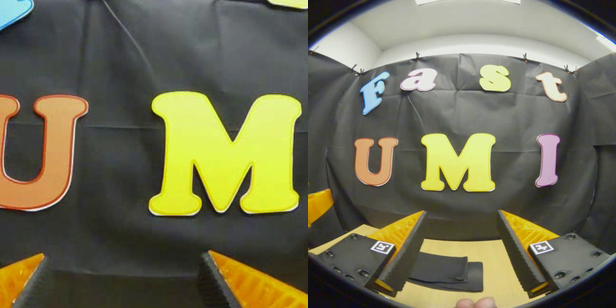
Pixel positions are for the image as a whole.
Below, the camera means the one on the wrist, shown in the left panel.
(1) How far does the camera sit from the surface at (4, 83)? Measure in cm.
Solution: The photo places the surface at (4, 83) at a depth of 64.8cm.
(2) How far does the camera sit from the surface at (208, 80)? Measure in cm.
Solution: The photo places the surface at (208, 80) at a depth of 65.8cm.
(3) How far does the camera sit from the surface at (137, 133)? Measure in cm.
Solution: The photo places the surface at (137, 133) at a depth of 65.1cm.
